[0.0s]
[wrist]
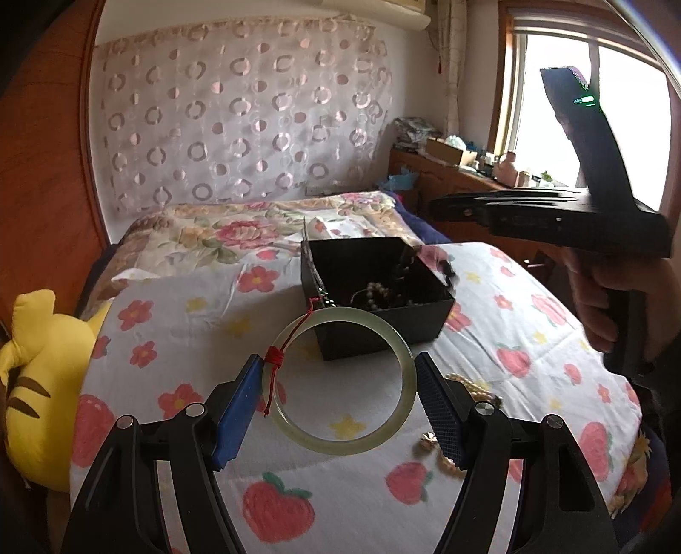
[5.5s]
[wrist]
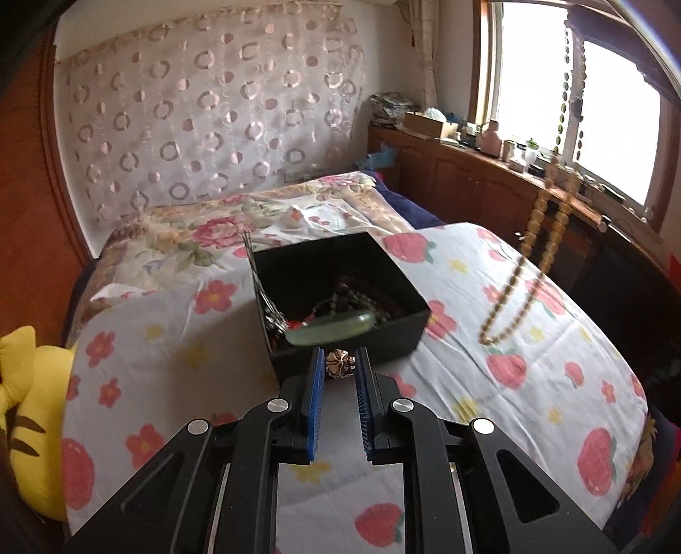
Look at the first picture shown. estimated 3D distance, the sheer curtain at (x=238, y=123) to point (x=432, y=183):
148.2 cm
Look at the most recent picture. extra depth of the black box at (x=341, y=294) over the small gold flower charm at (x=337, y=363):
12.8 cm
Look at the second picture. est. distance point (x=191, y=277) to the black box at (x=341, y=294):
66.5 cm
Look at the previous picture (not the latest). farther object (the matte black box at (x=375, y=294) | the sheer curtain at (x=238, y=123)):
the sheer curtain
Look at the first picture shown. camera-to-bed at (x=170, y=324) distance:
24.8 cm
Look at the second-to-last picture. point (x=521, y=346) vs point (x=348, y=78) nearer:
point (x=521, y=346)
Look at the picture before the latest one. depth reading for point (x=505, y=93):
124.1 cm
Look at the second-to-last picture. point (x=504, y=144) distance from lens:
149.9 cm
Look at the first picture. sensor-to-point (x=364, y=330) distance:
22.0 cm
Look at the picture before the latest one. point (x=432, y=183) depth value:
173.0 cm
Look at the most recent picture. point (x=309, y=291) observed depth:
28.5 cm
